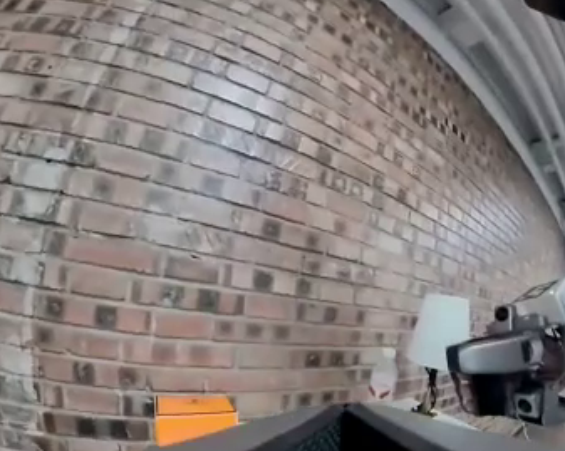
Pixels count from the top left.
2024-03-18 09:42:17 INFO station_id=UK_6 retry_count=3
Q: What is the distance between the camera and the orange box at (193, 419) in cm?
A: around 33.4 centimetres
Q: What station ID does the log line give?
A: UK_6
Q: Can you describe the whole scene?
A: A large wall of reddish-brown and grey bricks fills most of the view, with a pale ceiling at the upper right. Along the bottom are an orange box, a pale bottle-like object and a lamp with a white shade. Grey and black robotic equipment sits at the lower right, and dark gripper parts show at the bottom edge.
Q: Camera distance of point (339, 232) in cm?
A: around 63.4 centimetres
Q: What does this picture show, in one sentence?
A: It shows a tilted wide-angle view of a brick wall, with a lamp, an orange box and part of a robot near the bottom.
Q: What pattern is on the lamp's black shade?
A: The lampshade is white, and looks plain.
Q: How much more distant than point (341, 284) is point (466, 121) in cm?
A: around 50.4 centimetres
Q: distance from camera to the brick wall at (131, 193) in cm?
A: around 45.8 centimetres
